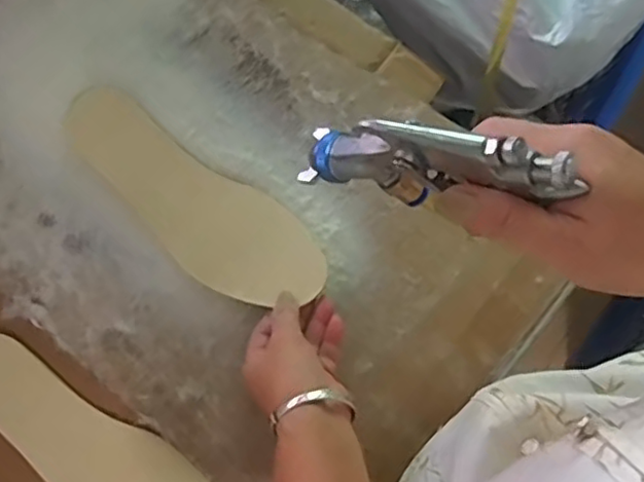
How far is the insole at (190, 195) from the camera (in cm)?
55.8
